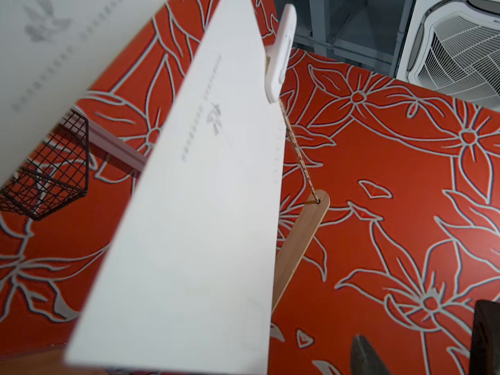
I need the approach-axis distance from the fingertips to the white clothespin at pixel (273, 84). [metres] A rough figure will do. Roughly 0.10 m.
